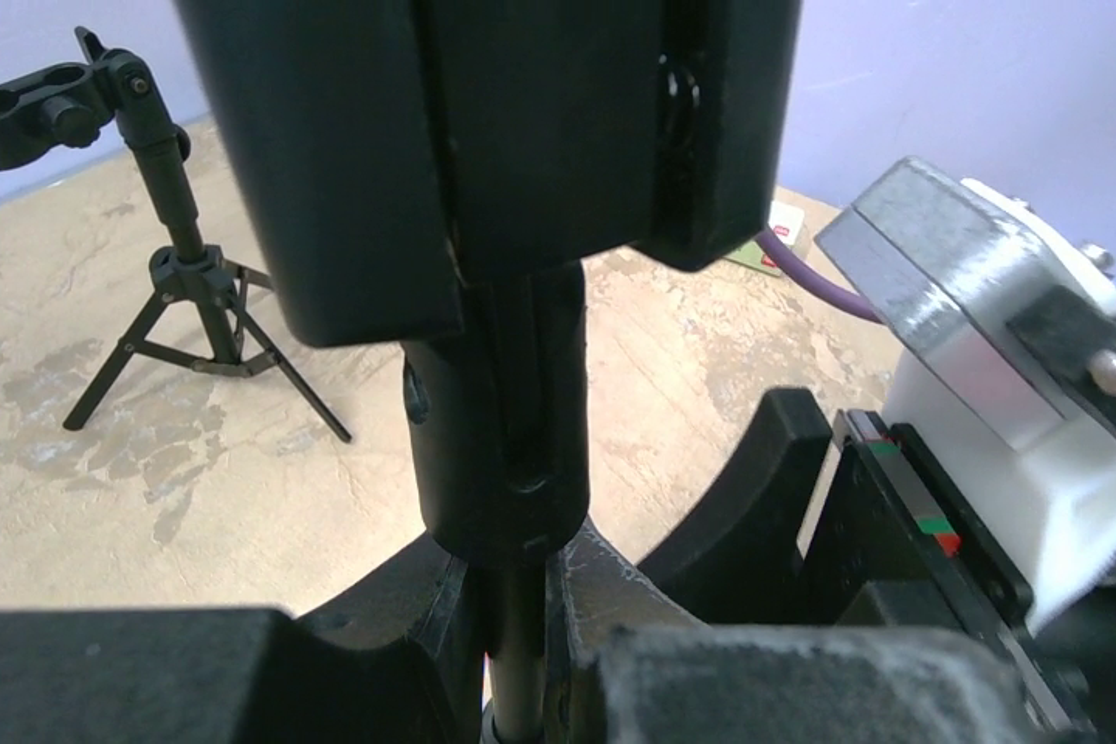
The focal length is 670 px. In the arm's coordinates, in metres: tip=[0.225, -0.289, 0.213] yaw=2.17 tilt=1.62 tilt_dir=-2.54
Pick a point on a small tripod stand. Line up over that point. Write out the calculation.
Small tripod stand: at (28, 115)
Where the gripper would land: below the image
Error right in the image ≈ -0.193 m
Error up in the image ≈ 0.160 m
Image right, in the arm's axes = (cos(yaw), sin(yaw)) = (cos(2.17), sin(2.17)) = (-0.564, 0.826)
Image up, in the arm's axes = (-sin(yaw), cos(yaw)) = (-0.826, -0.564)
Move = error right * image right + error up * image up = -0.193 * (-0.564, 0.826) + 0.160 * (-0.826, -0.564) = (-0.023, -0.250) m
Goal = tip + move = (0.225, -0.289) + (-0.023, -0.250) = (0.202, -0.539) m
Distance to move = sqrt((-0.023)^2 + (-0.250)^2) = 0.251 m
Lined up already (within 0.02 m)? 0.251 >= 0.02, so no
